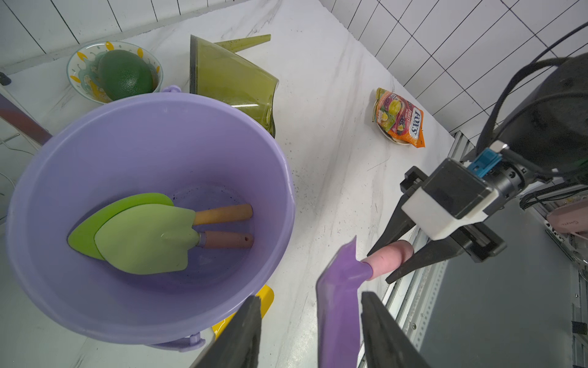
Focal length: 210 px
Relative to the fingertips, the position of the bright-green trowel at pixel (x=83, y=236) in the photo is higher.
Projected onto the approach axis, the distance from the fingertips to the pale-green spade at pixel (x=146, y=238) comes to 11.4 cm.
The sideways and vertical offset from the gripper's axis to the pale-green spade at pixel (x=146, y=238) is 17.2 cm left and 6.3 cm down.
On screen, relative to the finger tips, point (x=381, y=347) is lower.
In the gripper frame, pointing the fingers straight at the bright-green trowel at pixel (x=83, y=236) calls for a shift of 19.6 cm left and 3.2 cm down.
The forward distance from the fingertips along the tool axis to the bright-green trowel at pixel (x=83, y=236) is 8.1 cm.
